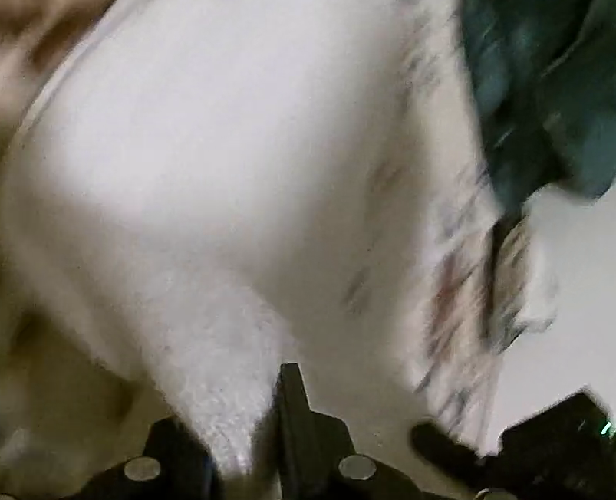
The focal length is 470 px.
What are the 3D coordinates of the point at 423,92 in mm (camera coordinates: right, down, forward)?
(153, -202, 572)

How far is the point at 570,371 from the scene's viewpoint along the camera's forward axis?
0.936m

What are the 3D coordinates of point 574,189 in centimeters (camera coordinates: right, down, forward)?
(70.0, -15.6, 107.6)

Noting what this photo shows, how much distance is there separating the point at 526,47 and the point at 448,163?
37.7 cm

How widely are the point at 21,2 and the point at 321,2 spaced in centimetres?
27.4

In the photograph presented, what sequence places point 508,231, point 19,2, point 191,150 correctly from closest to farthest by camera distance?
point 19,2, point 191,150, point 508,231

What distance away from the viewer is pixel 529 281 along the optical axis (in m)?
0.854

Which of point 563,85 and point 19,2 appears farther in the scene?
point 563,85

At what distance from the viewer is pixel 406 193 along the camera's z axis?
51.8 centimetres

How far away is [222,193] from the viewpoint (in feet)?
0.921

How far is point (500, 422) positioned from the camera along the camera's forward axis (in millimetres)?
970

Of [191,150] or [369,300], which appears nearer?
[191,150]

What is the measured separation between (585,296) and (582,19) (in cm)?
62.7

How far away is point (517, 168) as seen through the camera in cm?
86.3

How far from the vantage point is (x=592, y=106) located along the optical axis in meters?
0.851

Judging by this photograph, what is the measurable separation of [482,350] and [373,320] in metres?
0.506

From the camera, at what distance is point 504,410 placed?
3.203ft

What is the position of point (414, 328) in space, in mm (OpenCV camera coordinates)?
(129, 93, 546)

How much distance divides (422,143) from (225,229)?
35.9cm

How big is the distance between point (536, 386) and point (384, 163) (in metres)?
0.777

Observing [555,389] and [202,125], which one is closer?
[202,125]

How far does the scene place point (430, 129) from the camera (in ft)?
1.934

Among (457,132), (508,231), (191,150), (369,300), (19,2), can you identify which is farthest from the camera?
(508,231)
